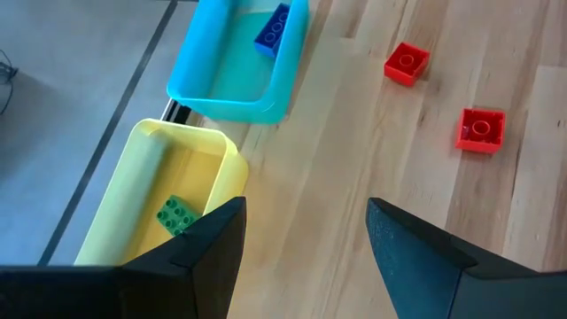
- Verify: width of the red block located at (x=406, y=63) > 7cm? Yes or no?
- No.
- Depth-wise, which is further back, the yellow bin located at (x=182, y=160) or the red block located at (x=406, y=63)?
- It would be the yellow bin.
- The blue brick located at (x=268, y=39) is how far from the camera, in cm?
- It's 34.2cm away.
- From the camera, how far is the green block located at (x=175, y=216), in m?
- The depth is 0.313m.
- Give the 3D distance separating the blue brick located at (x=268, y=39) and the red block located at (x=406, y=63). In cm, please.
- My estimate is 15.9cm.
